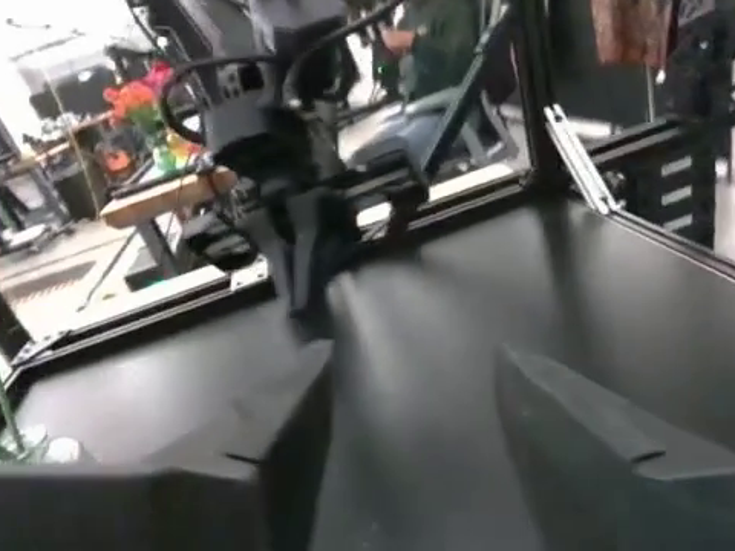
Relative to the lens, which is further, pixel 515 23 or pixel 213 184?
pixel 213 184

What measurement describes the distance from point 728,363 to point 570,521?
33.3 cm

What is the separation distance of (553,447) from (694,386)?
0.309m

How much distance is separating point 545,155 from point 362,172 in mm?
399

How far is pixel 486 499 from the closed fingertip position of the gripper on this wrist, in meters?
0.228

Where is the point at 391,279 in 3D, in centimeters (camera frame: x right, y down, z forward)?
(2.7, 0.5, 57.5)

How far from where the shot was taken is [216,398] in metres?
0.472

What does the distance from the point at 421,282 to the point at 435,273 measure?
0.021 meters

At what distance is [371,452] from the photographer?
35.7 centimetres

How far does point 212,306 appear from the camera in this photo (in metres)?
0.637

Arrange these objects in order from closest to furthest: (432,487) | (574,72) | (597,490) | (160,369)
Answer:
(597,490) < (432,487) < (160,369) < (574,72)

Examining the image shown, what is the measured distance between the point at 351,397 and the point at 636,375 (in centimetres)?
21.8

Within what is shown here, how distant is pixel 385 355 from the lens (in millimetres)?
452

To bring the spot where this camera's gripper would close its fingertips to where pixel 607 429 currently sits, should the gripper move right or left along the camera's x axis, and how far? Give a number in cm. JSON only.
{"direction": "right", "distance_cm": 2.1}

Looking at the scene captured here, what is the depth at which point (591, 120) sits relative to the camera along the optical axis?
3249mm

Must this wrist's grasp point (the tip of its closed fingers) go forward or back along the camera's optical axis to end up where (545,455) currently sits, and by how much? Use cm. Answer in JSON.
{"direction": "back", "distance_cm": 2.9}

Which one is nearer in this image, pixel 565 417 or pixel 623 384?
pixel 565 417

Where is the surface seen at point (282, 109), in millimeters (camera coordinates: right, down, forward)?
(-54, -106, 317)

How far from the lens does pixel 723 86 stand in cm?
65.2

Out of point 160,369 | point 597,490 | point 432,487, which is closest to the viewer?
point 597,490

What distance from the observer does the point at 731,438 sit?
28.1cm

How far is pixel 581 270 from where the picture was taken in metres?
0.477

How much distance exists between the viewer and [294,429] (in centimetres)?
6.9

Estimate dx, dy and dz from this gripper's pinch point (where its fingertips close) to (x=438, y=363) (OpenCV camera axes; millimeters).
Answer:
(49, 55, 310)

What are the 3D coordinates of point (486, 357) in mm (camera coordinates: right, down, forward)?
(98, 68, 409)

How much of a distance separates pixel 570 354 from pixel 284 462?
0.361 m

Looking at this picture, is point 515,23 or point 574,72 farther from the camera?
point 574,72
